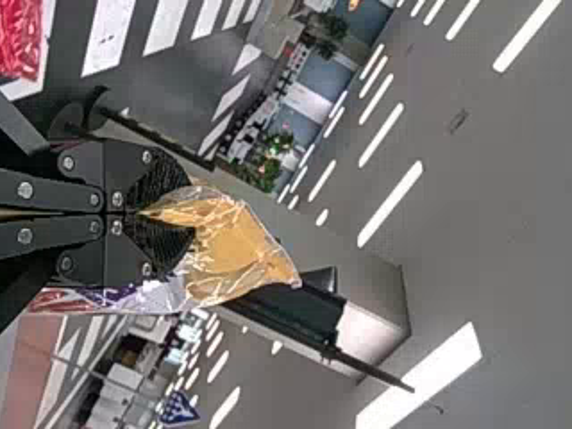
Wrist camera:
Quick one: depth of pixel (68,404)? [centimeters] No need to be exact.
818
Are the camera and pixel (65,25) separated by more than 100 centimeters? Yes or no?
Yes.
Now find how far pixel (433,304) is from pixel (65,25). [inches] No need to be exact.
108
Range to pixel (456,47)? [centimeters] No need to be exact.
506
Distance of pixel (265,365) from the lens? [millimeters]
5993
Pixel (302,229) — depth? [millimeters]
3171
